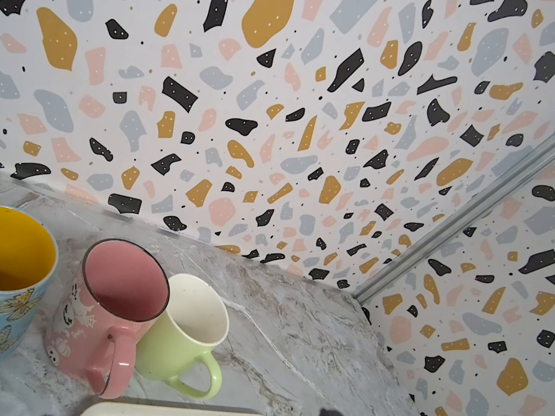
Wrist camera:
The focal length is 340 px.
### Where along the depth axis is pixel (45, 189), counting from the camera? Roughly is fine.
Estimated at 44 centimetres.

### What is the depth value of pixel (304, 174)? Roughly is fine.
Roughly 65 centimetres from the viewpoint.

### How far off is pixel (434, 354) from whoever took this picture? Roughly is fine.
83 centimetres from the camera.

### Pixel (59, 338) and pixel (331, 380): which is further from the camera?
The more distant is pixel (331, 380).

### Need depth of pixel (211, 143) from the camera. Roughly is fine.
Close to 53 centimetres.

### Estimate the camera's range to pixel (371, 410). Roughly is fine.
63 centimetres.

